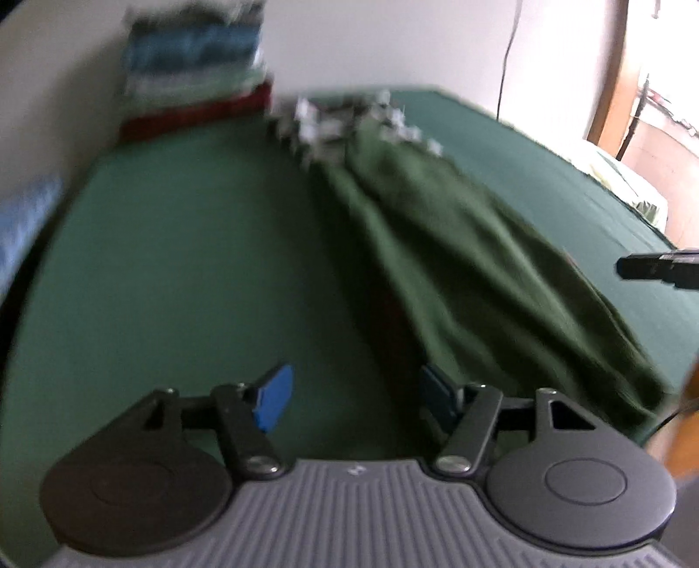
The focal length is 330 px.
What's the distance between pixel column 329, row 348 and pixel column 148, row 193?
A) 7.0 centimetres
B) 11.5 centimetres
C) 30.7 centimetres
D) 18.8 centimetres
C
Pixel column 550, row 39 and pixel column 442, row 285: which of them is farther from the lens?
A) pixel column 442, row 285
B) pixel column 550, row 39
B
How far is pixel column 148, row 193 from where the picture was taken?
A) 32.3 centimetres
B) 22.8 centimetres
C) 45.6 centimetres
A
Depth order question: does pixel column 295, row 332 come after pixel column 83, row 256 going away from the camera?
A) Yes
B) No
B
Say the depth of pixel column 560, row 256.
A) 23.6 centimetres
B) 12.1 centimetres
A
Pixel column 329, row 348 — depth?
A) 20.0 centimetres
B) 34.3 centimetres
A
